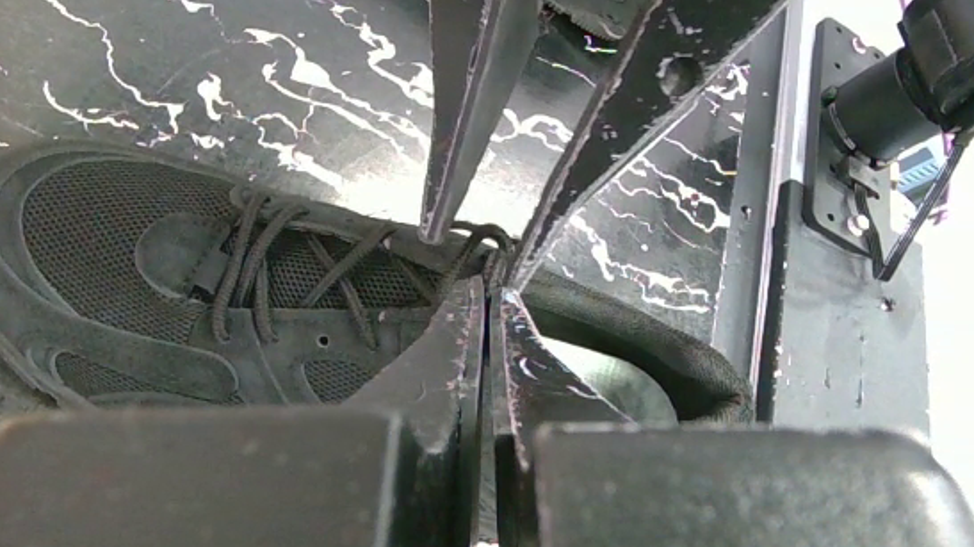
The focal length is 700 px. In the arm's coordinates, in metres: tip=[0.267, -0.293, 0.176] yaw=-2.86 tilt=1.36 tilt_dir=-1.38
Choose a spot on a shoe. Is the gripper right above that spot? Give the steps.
Shoe: at (136, 277)
Where the gripper would land: (337, 427)
Gap right in the image ≈ -0.079 m
Gap up in the image ≈ 0.027 m
Image right, in the arm's axes = (cos(yaw), sin(yaw)) = (cos(-2.86), sin(-2.86)) = (-0.961, -0.278)
Image up, in the arm's axes = (-sin(yaw), cos(yaw)) = (0.278, -0.961)
Move = gap right × image right + gap up × image up = -0.079 × (-0.961, -0.278) + 0.027 × (0.278, -0.961) = (0.083, -0.004) m
Target = tip + move = (0.267, -0.293) + (0.083, -0.004) = (0.350, -0.297) m
Distance to move = √(0.083² + (-0.004)²) = 0.083 m
Lined up (within 0.02 m)? 0.083 ≥ 0.02, so no
